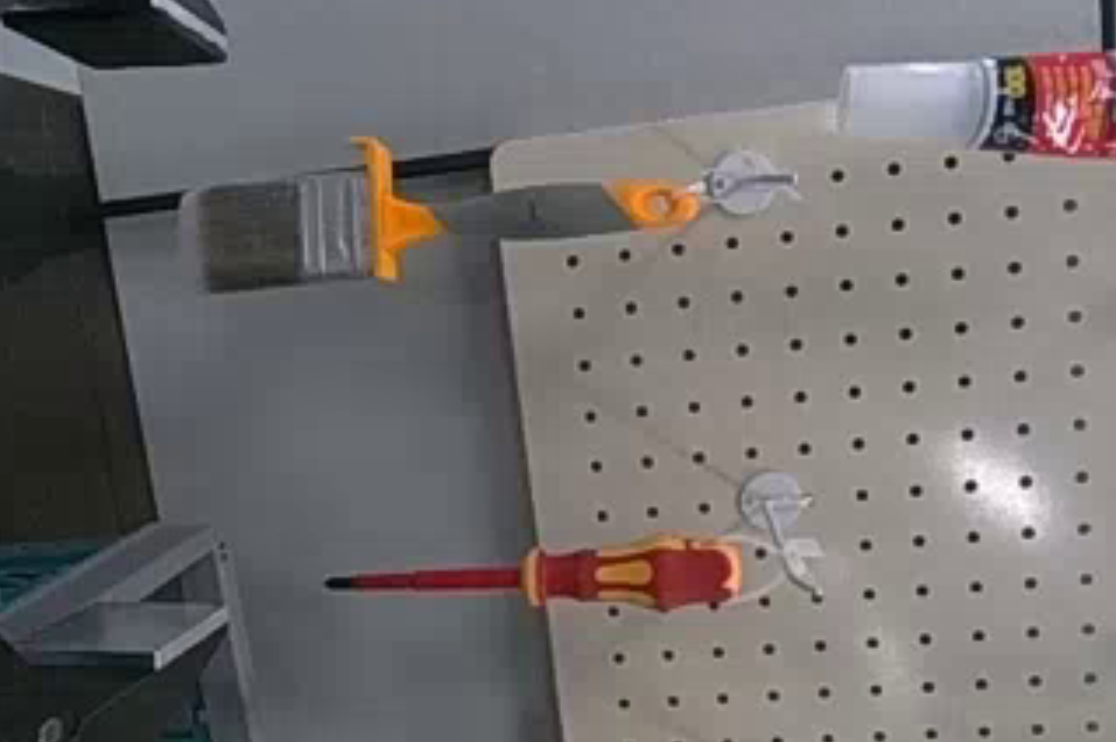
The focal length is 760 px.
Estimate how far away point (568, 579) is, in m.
0.350
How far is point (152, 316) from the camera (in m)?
0.484
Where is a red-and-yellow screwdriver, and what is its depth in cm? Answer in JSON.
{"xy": [666, 572], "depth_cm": 34.1}
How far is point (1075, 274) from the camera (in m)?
0.393
